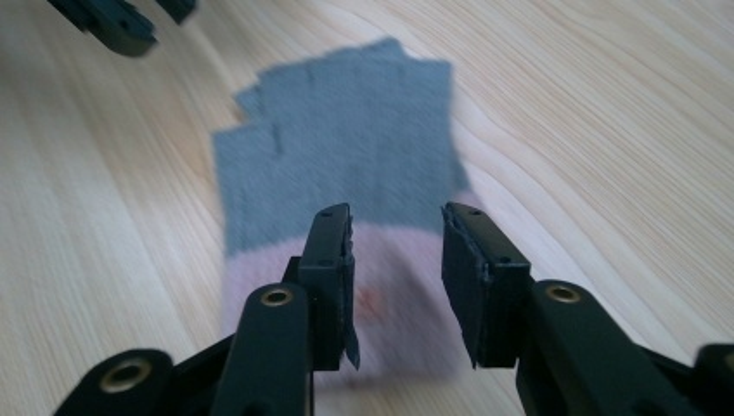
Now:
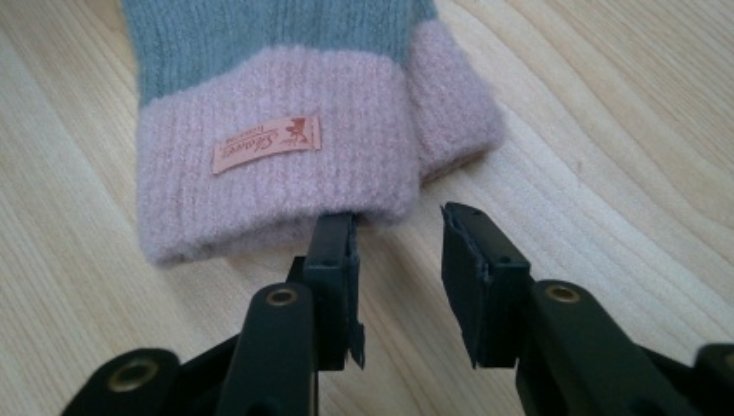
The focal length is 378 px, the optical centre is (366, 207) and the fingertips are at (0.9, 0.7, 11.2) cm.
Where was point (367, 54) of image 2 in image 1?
[417, 227]
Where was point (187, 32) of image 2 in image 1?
[268, 193]
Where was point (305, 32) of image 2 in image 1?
[368, 208]
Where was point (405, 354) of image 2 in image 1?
out of view
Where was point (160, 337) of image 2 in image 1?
out of view
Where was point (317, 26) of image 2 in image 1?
[378, 203]
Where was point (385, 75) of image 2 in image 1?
[432, 248]
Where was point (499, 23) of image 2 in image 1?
[521, 191]
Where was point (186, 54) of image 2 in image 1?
[266, 212]
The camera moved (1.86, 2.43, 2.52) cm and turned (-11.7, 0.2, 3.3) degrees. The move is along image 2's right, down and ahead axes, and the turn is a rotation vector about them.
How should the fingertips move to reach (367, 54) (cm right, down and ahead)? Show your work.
In image 1: (417, 227)
Lens distortion: small
Without the rotation = (417, 227) rotated by (11.7, -0.2, -3.3) degrees = (415, 146)
Shift in y = 146 − 54 = 92 px
Pixels from centre = 146 − 207 = -61 px
Depth = (focal length × move down − pixels from centre × move ahead) / shift = (378 × 2.43 − (-61) × 2.52) / 92 = (918.54 − (-153.72)) / 92 = 1072.26 / 92 = 11.7 cm
Right of the camera = (x − centre x) × depth / focal length = (367 − 366) × 11.7 / 378 = 0.0 cm
Down from the camera = (y − centre y) × depth / focal length = (54 − 207) × 11.7 / 378 = -4.7 cm
Offset = (right, down, depth) − fingertips = (0.0, -4.7, 11.7) − (0.9, 0.7, 11.2) = (-0.9, -5.4, 0.5) cm
Between the fingers? no
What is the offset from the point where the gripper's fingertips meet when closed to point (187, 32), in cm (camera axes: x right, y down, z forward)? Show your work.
In image 1: (268, 193)
Lens distortion: small
Without the rotation = (268, 193) rotated by (11.7, -0.2, -3.3) degrees = (261, 120)
Shift in y = 120 − 32 = 88 px
Pixels from centre = 120 − 207 = -87 px
Depth = (focal length × move down − pixels from centre × move ahead) / shift = (378 × 2.43 − (-87) × 2.52) / 88 = (918.54 − (-219.24)) / 88 = 1137.78 / 88 = 12.9 cm
Right of the camera = (x − centre x) × depth / focal length = (187 − 366) × 12.9 / 378 = -6.1 cm
Down from the camera = (y − centre y) × depth / focal length = (32 − 207) × 12.9 / 378 = -6.0 cm
Offset = (right, down, depth) − fingertips = (-6.1, -6.0, 12.9) − (0.9, 0.7, 11.2) = (-7.0, -6.7, 1.7) cm
Between the fingers? no
